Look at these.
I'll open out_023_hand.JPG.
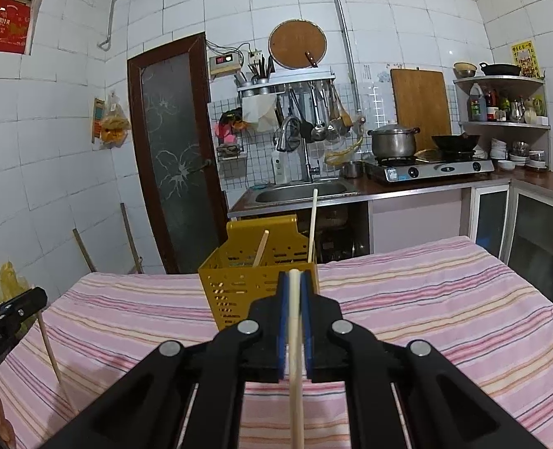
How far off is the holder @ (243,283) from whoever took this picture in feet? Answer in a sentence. The holder @ (243,283) appears at a camera distance of 1.0 ft.
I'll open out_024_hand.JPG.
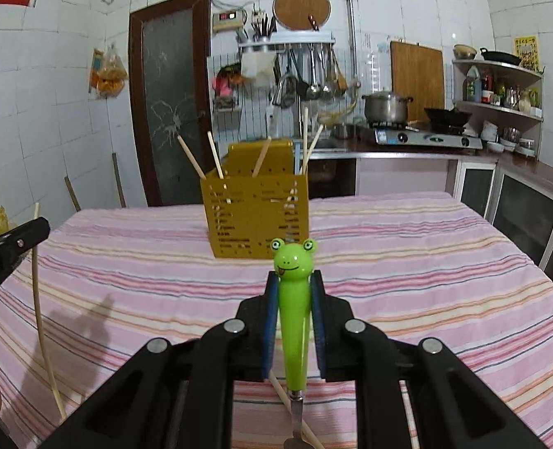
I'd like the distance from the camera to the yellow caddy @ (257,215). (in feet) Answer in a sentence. From where the picture was taken, the yellow caddy @ (257,215) is about 1.2 ft away.
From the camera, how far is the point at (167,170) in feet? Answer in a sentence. Looking through the camera, the point at (167,170) is about 5.7 ft away.
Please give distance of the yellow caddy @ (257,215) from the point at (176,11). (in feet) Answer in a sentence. The distance separating the yellow caddy @ (257,215) and the point at (176,11) is roughly 5.9 ft.
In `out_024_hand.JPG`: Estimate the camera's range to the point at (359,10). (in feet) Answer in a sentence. The depth of the point at (359,10) is 3.8 ft.
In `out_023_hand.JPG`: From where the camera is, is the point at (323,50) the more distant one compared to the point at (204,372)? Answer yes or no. yes
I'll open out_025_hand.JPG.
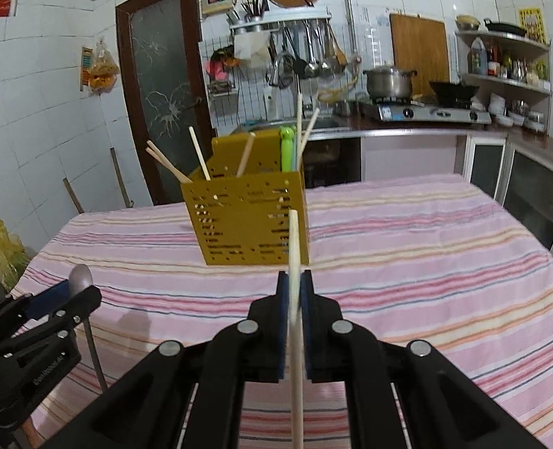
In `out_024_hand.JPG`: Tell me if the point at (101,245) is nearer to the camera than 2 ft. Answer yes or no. yes
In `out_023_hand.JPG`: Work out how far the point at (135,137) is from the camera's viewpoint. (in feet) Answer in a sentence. The estimated depth of the point at (135,137) from the camera is 5.2 ft.
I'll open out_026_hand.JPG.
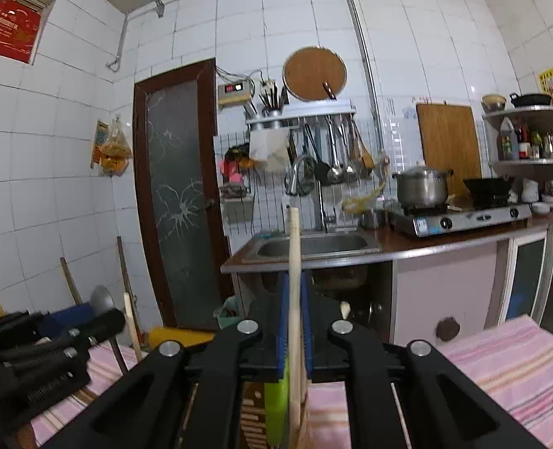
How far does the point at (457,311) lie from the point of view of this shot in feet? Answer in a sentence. The camera sees the point at (457,311) at a depth of 2.8 ft.
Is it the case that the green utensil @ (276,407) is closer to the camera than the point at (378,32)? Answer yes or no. yes
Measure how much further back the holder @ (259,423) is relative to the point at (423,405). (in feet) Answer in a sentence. Behind the point at (423,405), at a greater camera distance, sits the holder @ (259,423), by 0.4 ft.
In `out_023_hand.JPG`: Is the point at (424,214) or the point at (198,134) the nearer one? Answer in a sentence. Out of the point at (424,214) and the point at (198,134), closest to the camera is the point at (424,214).
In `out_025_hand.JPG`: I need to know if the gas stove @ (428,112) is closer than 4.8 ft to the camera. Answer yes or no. yes
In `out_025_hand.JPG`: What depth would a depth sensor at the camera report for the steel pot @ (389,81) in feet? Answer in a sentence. From where the picture was taken, the steel pot @ (389,81) is about 3.2 ft away.
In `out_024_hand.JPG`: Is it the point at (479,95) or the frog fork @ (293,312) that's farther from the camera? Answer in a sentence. Of the point at (479,95) and the frog fork @ (293,312), the more remote from the camera is the point at (479,95).
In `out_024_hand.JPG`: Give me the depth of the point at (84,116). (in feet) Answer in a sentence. The distance between the camera and the point at (84,116) comes out to 4.1 ft.
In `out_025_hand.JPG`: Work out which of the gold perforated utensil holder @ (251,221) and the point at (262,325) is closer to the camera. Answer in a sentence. Comparing how far the gold perforated utensil holder @ (251,221) and the point at (262,325) are from the camera, the nearer is the point at (262,325).
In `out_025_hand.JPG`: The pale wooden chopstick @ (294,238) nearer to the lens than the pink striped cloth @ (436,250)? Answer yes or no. yes
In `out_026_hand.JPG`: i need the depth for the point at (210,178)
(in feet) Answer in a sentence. The point at (210,178) has a depth from the camera of 4.8 ft.
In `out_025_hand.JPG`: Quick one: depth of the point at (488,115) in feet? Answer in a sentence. Along the camera's viewing axis, the point at (488,115) is 3.0 ft out.
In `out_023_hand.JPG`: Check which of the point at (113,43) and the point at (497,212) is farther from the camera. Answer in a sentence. Comparing how far the point at (113,43) and the point at (497,212) are from the camera, the farther is the point at (113,43).
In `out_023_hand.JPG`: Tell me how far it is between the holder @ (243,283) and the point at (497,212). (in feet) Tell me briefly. Straight-line distance, the holder @ (243,283) to the point at (497,212): 4.7 ft.
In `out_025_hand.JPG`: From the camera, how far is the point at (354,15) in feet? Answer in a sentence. The camera depth at the point at (354,15) is 3.6 ft.
